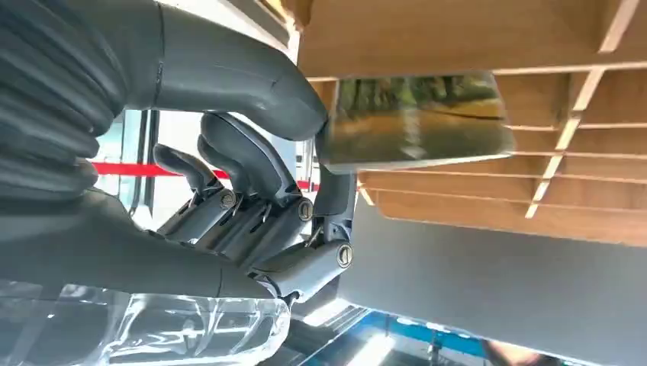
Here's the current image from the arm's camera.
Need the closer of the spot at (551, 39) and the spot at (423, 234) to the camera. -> spot at (551, 39)
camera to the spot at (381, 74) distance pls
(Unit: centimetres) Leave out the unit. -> 12.0
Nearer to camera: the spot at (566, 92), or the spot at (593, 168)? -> spot at (566, 92)
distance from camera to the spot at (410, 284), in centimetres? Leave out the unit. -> 32.3
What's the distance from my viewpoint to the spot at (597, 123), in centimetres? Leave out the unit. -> 12.0
